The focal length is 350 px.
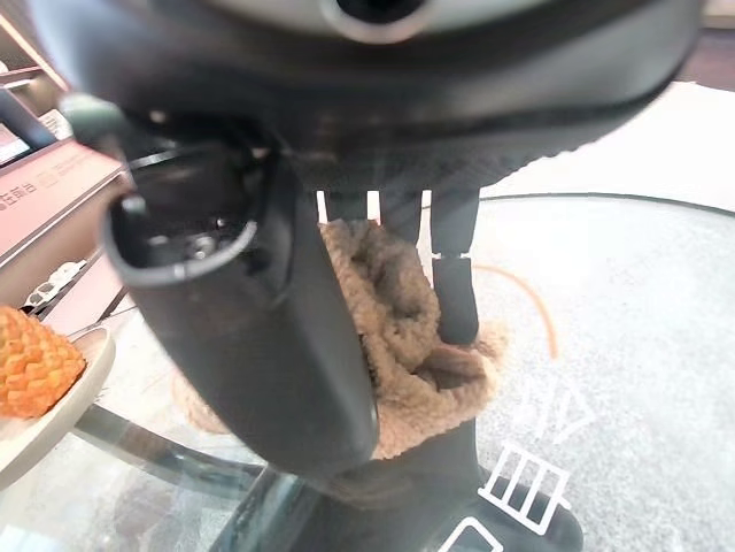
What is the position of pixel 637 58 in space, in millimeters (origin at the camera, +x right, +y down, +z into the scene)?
(34, -29, 43)

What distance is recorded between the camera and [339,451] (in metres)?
0.079

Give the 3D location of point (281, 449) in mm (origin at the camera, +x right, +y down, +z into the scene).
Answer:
(-19, 35, 76)

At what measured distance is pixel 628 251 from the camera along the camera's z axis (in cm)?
15.8

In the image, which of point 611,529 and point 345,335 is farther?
point 611,529

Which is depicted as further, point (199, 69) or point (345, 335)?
point (345, 335)

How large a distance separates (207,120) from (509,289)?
0.518 ft

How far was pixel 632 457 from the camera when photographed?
105 millimetres

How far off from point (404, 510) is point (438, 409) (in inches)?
2.41

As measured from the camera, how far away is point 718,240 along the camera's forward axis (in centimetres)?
14.7

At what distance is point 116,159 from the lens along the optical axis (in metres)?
0.051

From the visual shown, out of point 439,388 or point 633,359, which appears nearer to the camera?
point 439,388

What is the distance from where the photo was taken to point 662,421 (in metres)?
0.107

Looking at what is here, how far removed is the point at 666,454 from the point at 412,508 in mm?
82

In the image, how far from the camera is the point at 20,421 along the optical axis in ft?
0.996

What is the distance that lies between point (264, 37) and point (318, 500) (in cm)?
16.3

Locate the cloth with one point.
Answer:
(395, 328)

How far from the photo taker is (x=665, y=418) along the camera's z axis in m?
0.107
